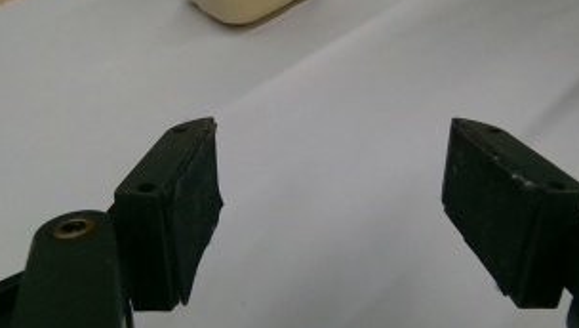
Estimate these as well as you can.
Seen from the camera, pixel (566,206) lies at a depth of 0.07 meters.
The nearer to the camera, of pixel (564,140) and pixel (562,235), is pixel (562,235).
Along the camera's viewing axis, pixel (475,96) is 0.21 meters out.
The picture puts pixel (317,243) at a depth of 0.17 meters.
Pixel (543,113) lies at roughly 0.19 meters from the camera.
